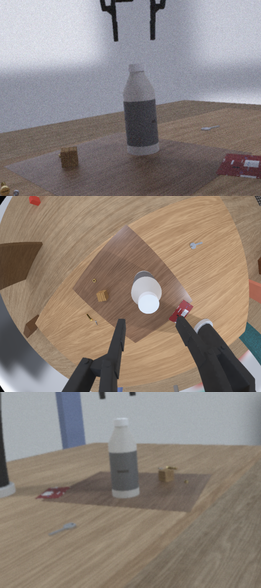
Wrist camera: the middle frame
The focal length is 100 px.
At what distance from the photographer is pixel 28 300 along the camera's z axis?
4.140 ft

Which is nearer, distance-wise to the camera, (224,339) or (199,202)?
(199,202)

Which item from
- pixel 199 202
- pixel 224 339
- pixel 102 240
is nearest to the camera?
pixel 199 202

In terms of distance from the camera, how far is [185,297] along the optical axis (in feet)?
0.953

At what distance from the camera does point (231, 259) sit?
0.223m

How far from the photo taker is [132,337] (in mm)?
363

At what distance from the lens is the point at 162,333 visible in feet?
1.139

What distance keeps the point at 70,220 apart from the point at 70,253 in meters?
0.407

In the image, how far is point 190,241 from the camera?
0.230 m

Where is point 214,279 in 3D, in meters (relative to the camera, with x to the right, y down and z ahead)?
(0.286, -0.051, 0.259)

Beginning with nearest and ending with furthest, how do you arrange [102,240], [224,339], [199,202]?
[199,202] → [224,339] → [102,240]

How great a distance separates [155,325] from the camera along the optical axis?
335 mm

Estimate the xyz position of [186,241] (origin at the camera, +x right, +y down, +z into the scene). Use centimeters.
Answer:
(16.1, -15.2, 23.3)

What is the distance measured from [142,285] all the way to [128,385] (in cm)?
83.1

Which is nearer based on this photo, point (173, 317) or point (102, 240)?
point (173, 317)

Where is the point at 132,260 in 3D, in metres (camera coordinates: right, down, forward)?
(0.005, -0.093, 0.268)

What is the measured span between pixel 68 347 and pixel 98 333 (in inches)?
10.91

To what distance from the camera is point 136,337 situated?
36.0cm

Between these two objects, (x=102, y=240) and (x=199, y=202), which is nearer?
(x=199, y=202)

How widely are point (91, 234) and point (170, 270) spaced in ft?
3.112

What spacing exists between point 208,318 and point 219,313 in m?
0.067

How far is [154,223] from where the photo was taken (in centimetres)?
22.5

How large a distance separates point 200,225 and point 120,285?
319mm
